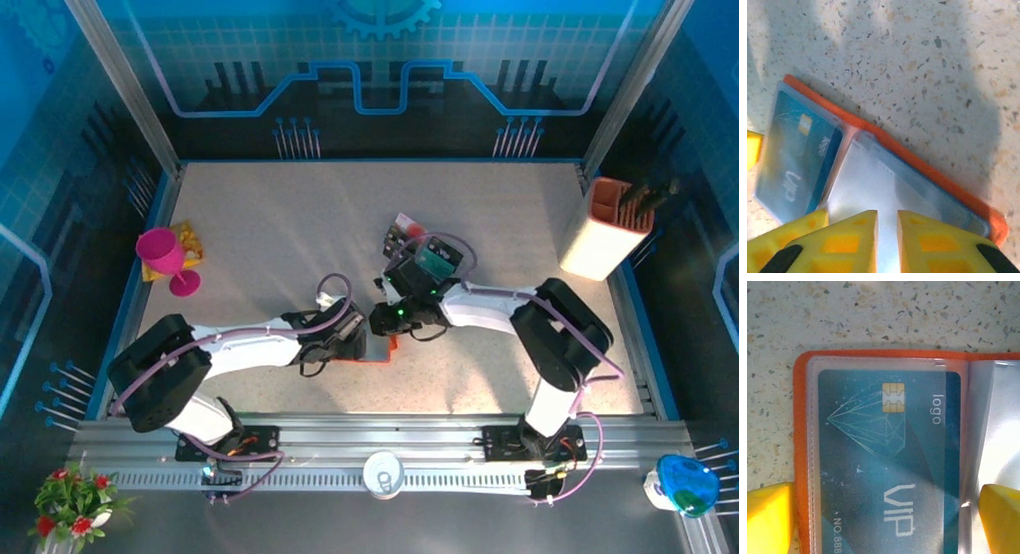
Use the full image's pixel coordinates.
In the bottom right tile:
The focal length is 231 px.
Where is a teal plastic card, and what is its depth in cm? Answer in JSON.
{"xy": [873, 447], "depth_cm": 8.8}
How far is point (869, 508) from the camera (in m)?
0.09
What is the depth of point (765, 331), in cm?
9.1
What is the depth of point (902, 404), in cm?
8.7
